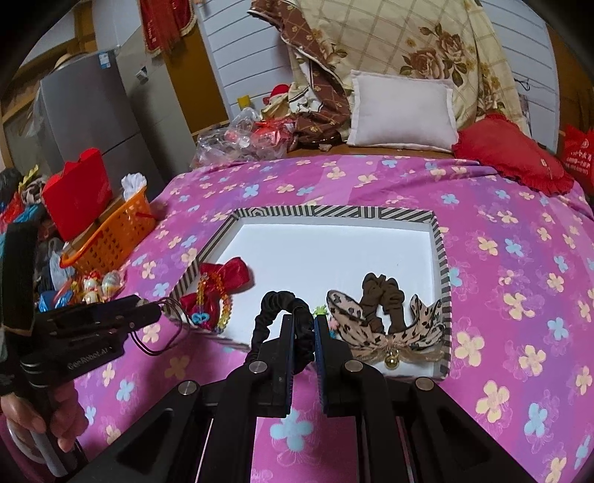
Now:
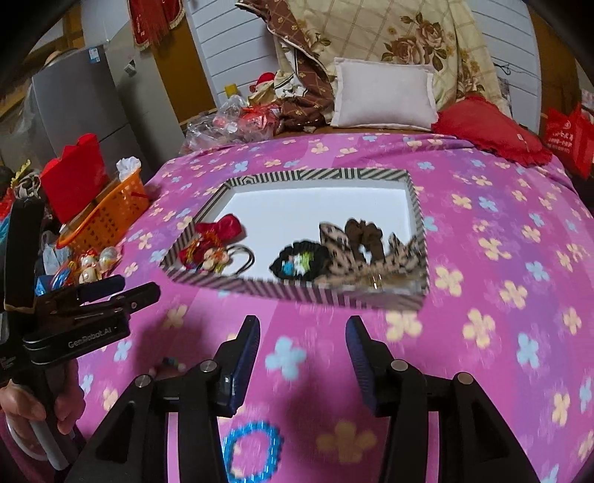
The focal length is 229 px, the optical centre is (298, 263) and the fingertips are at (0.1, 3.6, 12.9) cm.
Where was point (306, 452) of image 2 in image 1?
out of view
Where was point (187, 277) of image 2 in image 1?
[189, 328]
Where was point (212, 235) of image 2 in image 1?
[217, 278]
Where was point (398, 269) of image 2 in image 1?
[418, 342]
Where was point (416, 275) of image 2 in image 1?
[437, 354]
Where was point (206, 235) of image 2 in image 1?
[210, 277]
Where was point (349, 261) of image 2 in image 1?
[364, 334]
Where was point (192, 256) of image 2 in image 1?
[195, 303]
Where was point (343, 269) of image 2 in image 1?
[357, 342]
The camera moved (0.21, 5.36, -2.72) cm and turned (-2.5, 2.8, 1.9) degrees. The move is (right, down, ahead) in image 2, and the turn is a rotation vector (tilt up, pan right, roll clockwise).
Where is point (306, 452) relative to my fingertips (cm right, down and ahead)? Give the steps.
Match in image 1: out of view, so can't triangulate
Estimated depth ≈ 13.7 cm
Right of the camera ≈ 0.6 cm
Down from the camera ≈ 15.0 cm
From the fingertips = (right, down, depth) − fingertips = (0.6, 15.0, 13.7) − (0.1, 3.6, 12.9) = (0.5, 11.4, 0.8) cm
Between the fingers? no
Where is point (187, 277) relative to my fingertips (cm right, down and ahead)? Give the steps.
Match in image 1: (189, 328)
Lens distortion: too large to triangulate
Estimated depth ≈ 27.1 cm
Right of the camera ≈ -14.4 cm
Down from the camera ≈ 1.7 cm
From the fingertips = (right, down, depth) − fingertips = (-14.4, 1.7, 27.1) − (0.1, 3.6, 12.9) = (-14.5, -1.9, 14.2) cm
Between the fingers? no
